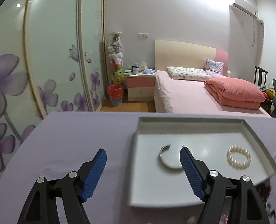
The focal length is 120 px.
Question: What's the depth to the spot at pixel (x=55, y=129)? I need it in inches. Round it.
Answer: roughly 12 inches

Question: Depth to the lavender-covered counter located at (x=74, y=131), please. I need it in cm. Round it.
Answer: roughly 30 centimetres

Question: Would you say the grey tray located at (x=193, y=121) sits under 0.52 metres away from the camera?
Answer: yes

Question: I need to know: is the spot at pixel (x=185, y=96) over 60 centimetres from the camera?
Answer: yes

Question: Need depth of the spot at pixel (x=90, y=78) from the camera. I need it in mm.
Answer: roughly 1514 millimetres

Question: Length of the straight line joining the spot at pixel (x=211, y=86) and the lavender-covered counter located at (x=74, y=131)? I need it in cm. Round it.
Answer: roughly 147 centimetres

